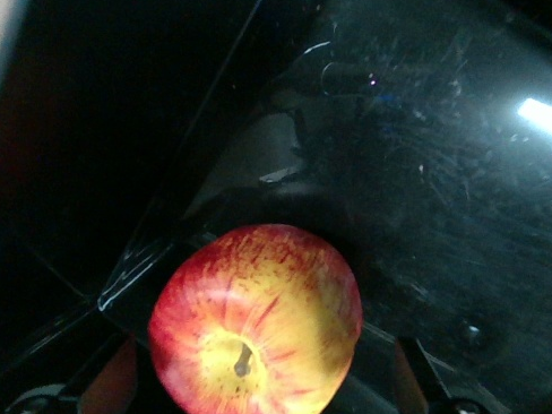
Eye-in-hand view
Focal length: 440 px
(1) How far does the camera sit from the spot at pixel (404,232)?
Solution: 183 mm
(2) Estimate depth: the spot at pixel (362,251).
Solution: 190 mm
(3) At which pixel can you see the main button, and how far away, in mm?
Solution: I can't tell, because I don't see any main button.
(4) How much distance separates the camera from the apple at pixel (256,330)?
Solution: 133 mm
